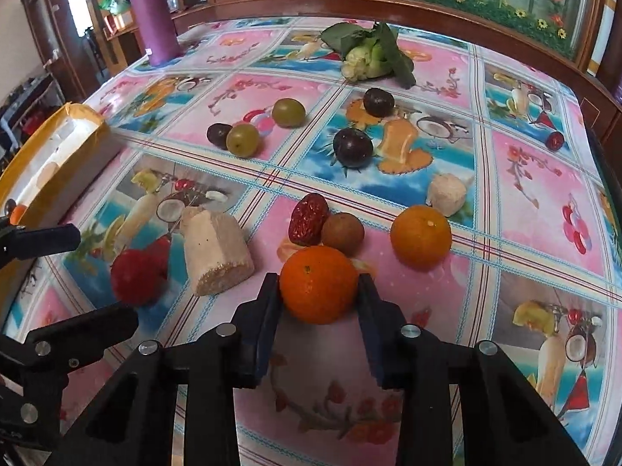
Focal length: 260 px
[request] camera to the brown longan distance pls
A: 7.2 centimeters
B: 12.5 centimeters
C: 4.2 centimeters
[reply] B
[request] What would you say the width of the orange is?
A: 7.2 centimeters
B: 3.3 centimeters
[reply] B
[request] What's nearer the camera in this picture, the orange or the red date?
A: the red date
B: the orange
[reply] B
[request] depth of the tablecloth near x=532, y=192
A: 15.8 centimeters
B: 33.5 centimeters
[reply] A
